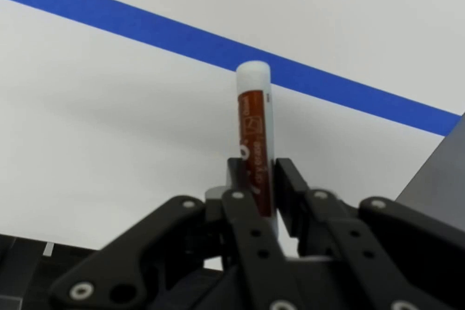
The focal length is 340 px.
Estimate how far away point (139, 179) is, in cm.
34.8
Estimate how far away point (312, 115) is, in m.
0.324
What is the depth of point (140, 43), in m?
0.277
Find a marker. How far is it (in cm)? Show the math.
Pixel: (254, 86)
Edges: (240, 149), (273, 147)
Apparent span = sqrt((273 - 240)^2 + (149 - 147)^2) = 33 px
Physical span: about 1.6 cm
Distance from the camera = focal length * physical span / apparent span = 340 * 1.6 / 33 = 16.5 cm
